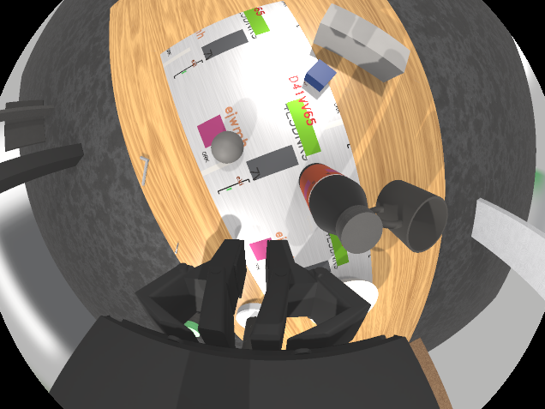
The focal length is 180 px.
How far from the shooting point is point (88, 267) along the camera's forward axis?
1304 millimetres

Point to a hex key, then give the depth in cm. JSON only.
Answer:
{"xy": [145, 169], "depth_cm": 25.2}

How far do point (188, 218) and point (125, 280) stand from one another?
178.1 cm

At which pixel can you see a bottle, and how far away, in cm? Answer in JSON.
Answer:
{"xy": [337, 200], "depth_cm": 12.7}

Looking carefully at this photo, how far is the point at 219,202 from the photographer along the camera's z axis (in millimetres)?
271

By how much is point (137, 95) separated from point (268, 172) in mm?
271

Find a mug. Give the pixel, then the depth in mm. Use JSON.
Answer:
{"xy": [404, 209], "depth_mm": 191}

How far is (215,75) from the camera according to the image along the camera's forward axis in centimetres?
20.7

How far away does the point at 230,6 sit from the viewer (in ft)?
0.527

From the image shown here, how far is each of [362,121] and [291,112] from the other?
0.105m

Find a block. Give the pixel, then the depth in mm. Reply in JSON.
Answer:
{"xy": [320, 75], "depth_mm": 180}

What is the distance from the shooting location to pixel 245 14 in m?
0.168

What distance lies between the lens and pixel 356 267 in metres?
0.305

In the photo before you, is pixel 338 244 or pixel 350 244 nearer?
pixel 350 244

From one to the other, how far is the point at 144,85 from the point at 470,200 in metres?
1.995

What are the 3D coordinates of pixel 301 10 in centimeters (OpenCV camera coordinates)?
(4.4, -29.8, 16.3)

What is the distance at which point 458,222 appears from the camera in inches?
36.88

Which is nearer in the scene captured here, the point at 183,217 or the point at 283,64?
the point at 283,64

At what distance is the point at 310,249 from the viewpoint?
0.962 ft

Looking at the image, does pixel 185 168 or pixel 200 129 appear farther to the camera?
pixel 185 168

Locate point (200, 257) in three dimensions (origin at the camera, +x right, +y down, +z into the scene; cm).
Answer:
(-13.2, 9.8, 30.9)

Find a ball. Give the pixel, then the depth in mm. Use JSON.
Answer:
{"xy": [227, 147], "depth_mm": 203}
